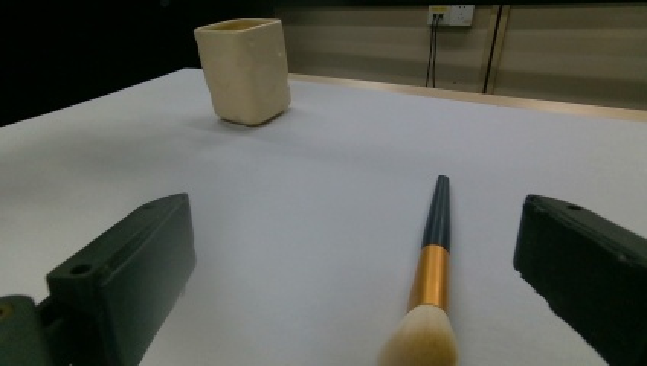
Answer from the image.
Q1. In a depth image where larger numbers mean farther from the camera, which would have the larger value, the cup or the gold ferrule?
A1. The cup.

Q2. Is this statement false or true: the gold ferrule is not to the left of the cup?
A2. True.

Q3. Scanning the photo from top to bottom, which of the cup or the gold ferrule would you reach first?
A3. The cup.

Q4. If the cup and the gold ferrule were swept leftward together in the camera's view, which of the cup or the gold ferrule would be at the back, liable to be bumped from behind?
A4. The gold ferrule.

Q5. With two side-by-side cameras at this spot, which would have the smaller pixel offset between views: the cup or the gold ferrule?
A5. The cup.

